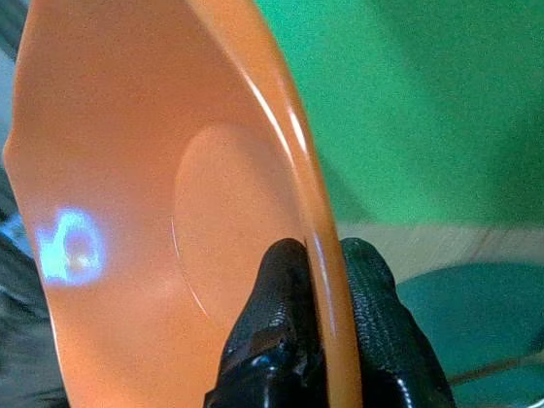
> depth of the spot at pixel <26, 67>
14.7cm
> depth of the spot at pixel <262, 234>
12.1cm
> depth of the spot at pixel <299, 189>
6.2cm
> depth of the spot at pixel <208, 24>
6.9cm
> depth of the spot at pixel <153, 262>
17.1cm
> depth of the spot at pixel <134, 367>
17.1cm
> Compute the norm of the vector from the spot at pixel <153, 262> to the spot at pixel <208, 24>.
12.3cm
